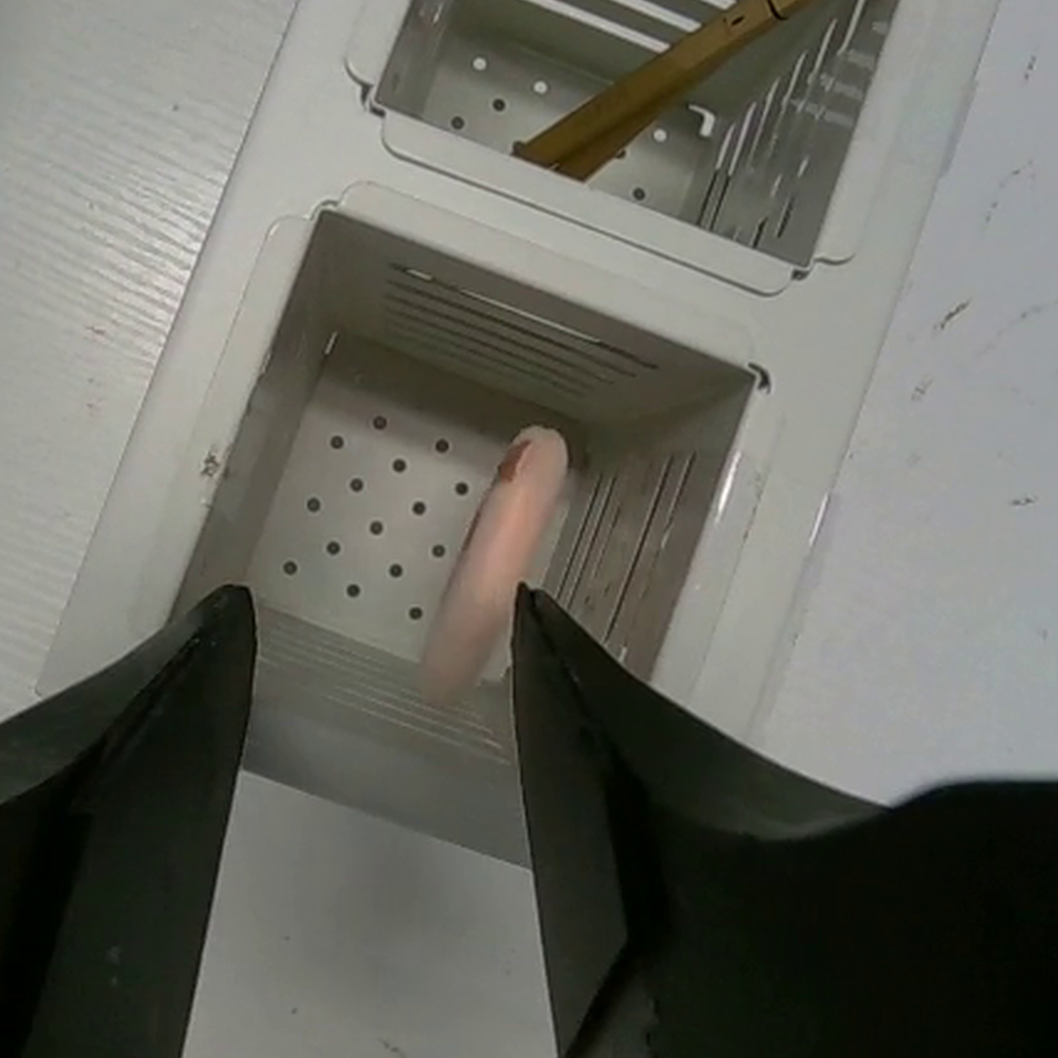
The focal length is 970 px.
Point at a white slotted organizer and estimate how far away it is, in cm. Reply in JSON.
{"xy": [412, 296], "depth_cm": 18.6}
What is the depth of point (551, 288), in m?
0.150
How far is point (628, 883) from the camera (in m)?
0.068
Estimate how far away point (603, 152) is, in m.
0.204
